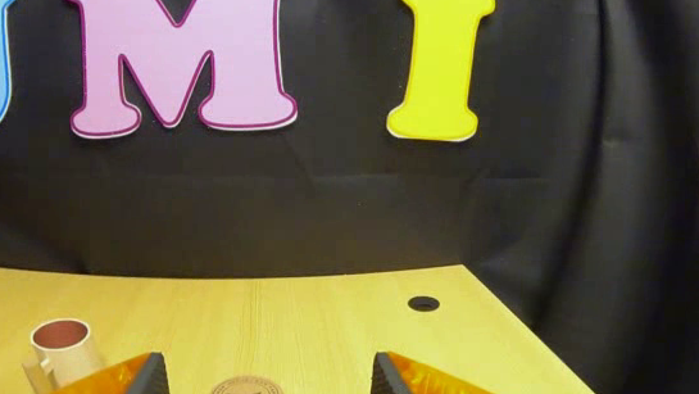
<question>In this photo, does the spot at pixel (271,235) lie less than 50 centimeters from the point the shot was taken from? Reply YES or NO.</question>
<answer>NO.</answer>
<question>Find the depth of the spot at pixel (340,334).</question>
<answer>Around 58.5 centimeters.</answer>
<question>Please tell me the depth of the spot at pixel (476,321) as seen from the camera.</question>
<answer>Around 63.1 centimeters.</answer>
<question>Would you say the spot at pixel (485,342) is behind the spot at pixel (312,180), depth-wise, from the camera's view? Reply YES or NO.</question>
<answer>NO.</answer>
